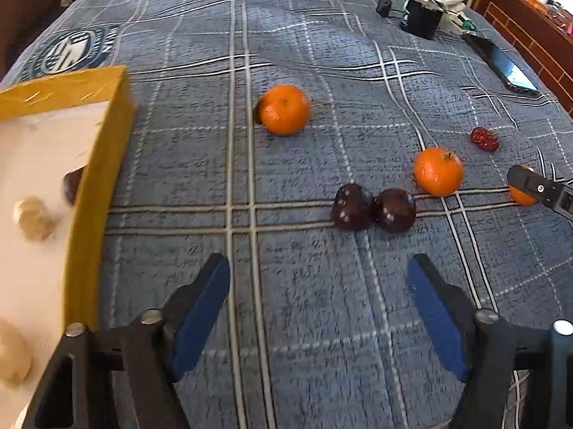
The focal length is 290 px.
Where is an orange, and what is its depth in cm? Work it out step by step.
Location: (439, 172)
Opposite edges: (438, 147), (438, 196)
Size in pixels = 196 - 147 = 49 px
Physical size: about 3.5 cm
Distance = focal length * physical size / size in pixels = 290 * 3.5 / 49 = 20.7 cm
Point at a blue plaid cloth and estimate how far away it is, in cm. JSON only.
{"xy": [319, 371], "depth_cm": 12.7}
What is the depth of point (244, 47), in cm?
27.2
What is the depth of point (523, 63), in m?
0.42
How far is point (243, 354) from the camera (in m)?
0.13
